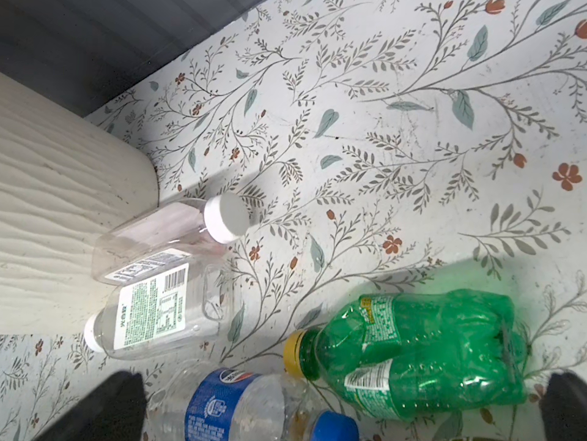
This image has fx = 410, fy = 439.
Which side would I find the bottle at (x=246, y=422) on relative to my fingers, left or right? Left, no doubt.
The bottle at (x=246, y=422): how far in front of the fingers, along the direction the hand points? 3.9 in.
